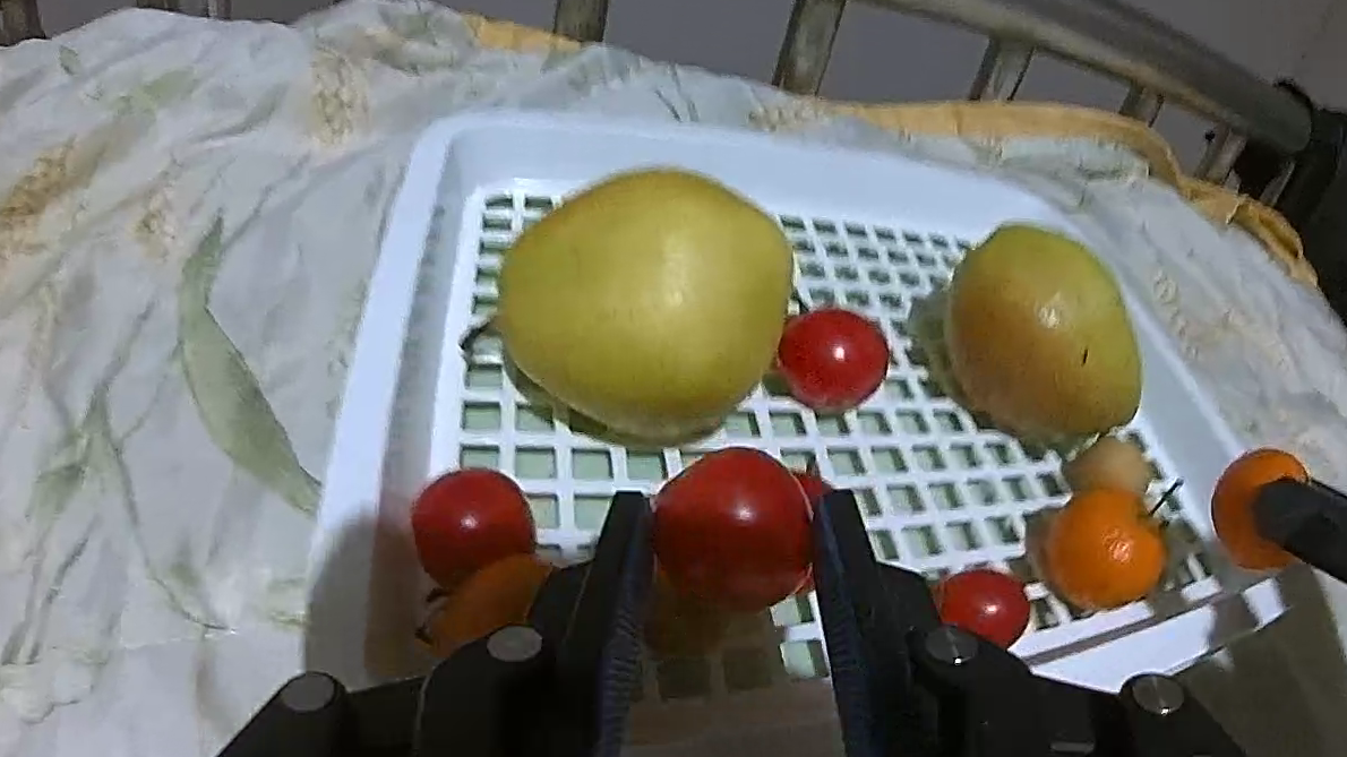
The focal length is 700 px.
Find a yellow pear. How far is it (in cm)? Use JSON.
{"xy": [642, 306], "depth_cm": 15.9}
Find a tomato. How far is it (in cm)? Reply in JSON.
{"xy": [831, 352], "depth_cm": 21.2}
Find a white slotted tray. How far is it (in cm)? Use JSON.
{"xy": [479, 163], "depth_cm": 26.4}
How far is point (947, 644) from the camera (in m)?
0.08
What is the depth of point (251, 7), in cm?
82.0
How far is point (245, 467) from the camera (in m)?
0.15
